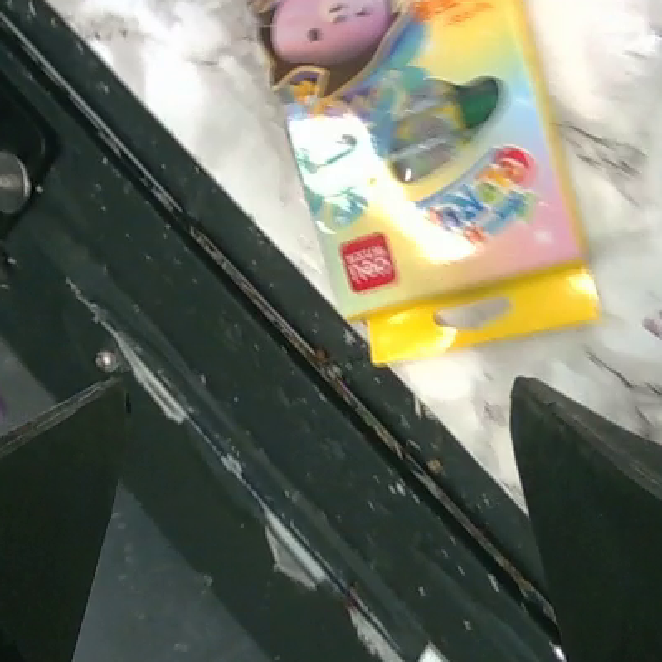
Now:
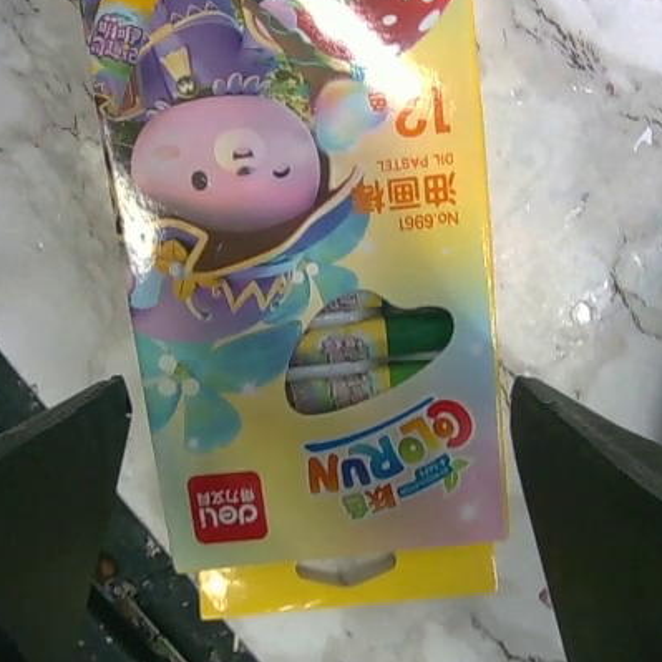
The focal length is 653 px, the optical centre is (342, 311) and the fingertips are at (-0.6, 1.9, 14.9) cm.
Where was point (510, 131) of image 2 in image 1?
out of view
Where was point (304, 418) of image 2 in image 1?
[407, 186]
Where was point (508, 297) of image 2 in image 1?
[564, 66]
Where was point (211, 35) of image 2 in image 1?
out of view
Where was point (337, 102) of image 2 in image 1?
out of view
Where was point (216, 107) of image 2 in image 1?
out of view
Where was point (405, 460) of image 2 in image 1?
[483, 201]
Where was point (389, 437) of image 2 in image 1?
[467, 185]
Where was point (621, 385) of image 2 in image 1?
out of view
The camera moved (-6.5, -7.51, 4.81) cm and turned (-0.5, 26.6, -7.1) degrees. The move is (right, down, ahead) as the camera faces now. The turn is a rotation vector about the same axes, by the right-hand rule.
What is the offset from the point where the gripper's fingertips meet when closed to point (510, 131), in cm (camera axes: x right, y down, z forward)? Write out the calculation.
Match in image 1: out of view, so can't triangulate
Depth ~ 16.7 cm
Right of the camera = (x - centre x) * depth / focal length = (510 - 342) * 16.7 / 653 = 4.3 cm
Down from the camera = (y - centre y) * depth / focal length = (131 - 311) * 16.7 / 653 = -4.6 cm
From the fingertips = (right, down, depth) - fingertips = (4.3, -4.6, 16.7) - (-0.6, 1.9, 14.9) = (4.9, -6.5, 1.8) cm
If I closed now, would that point be between the fingertips? no
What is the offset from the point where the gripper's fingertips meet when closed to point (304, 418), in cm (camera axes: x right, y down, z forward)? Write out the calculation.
Match in image 1: (407, 186)
Lens distortion: small
With the camera's turn undone = (407, 186) rotated by (0.5, -26.6, 7.1) degrees = (110, 162)
Disparity in y = 162 - 418 = -256 px
Pixels from centre = 162 - 311 = -149 px
Depth = (focal length * move down - pixels from centre * move ahead) / disparity = (653 * (-7.51) - (-149) * 4.81) / (-256) = (-4904.03 - (-716.69)) / (-256) = -4187.34 / (-256) = 16.4 cm
Right of the camera = (x - centre x) * depth / focal length = (304 - 342) * 16.4 / 653 = -1.0 cm
Down from the camera = (y - centre y) * depth / focal length = (418 - 311) * 16.4 / 653 = 2.7 cm
From the fingertips = (right, down, depth) - fingertips = (-1.0, 2.7, 16.4) - (-0.6, 1.9, 14.9) = (-0.4, 0.8, 1.5) cm
If I closed now, would that point be between the fingertips? maybe
